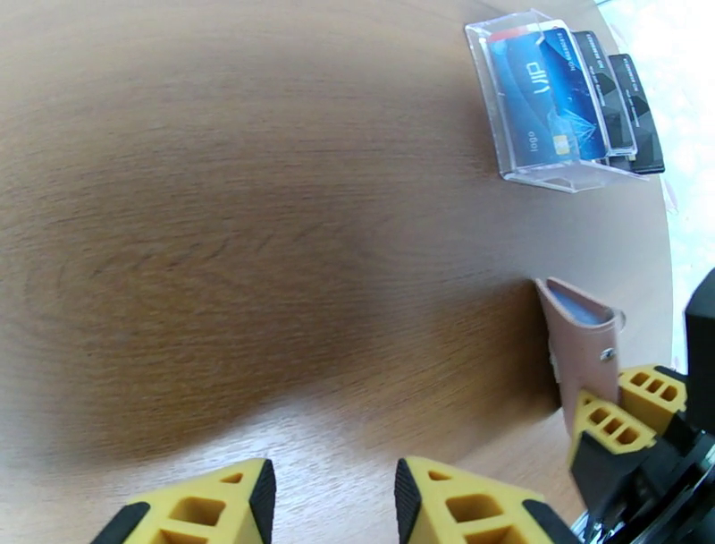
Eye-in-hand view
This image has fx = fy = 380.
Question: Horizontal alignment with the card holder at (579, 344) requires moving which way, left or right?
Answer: Confirmed: right.

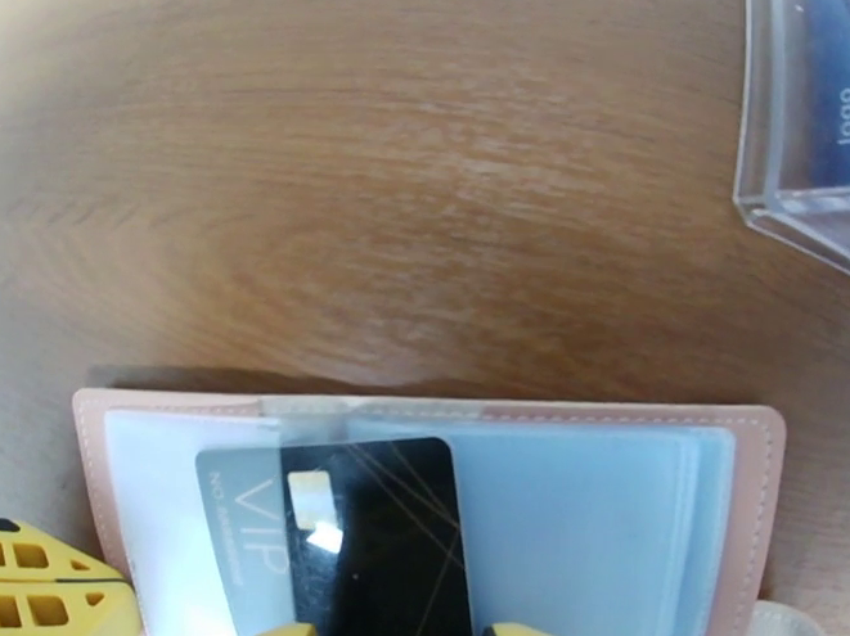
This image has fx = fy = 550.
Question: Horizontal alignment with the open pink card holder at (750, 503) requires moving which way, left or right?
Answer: Confirmed: right.

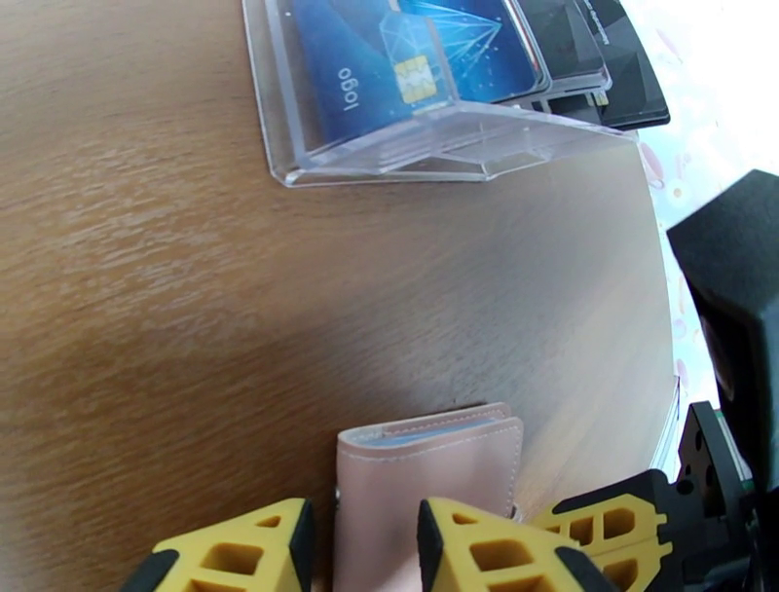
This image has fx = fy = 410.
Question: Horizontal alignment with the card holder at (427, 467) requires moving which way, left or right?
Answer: Confirmed: right.

